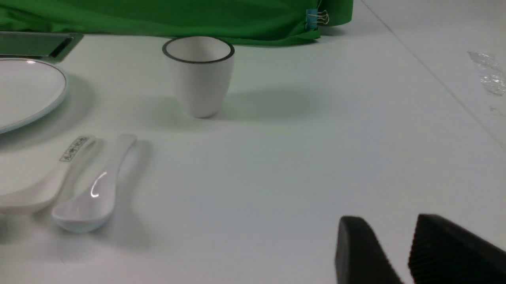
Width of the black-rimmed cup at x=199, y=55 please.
It's about 7 cm across.
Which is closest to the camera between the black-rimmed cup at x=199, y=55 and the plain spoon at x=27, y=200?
The plain spoon.
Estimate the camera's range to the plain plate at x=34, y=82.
Its depth is about 45 cm.
